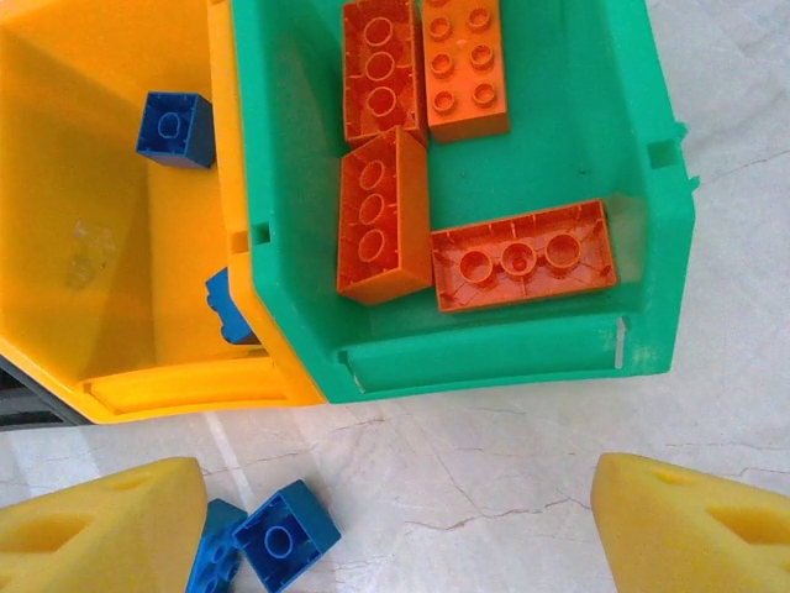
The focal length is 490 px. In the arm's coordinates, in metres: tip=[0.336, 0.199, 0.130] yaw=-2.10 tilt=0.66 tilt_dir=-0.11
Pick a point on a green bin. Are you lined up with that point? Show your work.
Green bin: at (556, 136)
Going straight down, the gripper lands at: (479, 416)
Offset right in the picture ≈ 0.037 m
Offset up in the picture ≈ 0.115 m
Picture right, in the arm's axes = (cos(yaw), sin(yaw)) = (cos(-2.10), sin(-2.10)) = (-0.505, -0.863)
Picture up, in the arm's axes = (-sin(yaw), cos(yaw)) = (0.863, -0.505)
Move = offset right · picture right + offset up · picture up = 0.037 · (-0.505, -0.863) + 0.115 · (0.863, -0.505) = (0.081, -0.090) m
Target = tip + move = (0.336, 0.199) + (0.081, -0.090) = (0.417, 0.109) m
Distance to move = √(0.081² + (-0.090)²) = 0.121 m
Lined up (within 0.02 m)? 0.121 ≥ 0.02, so no
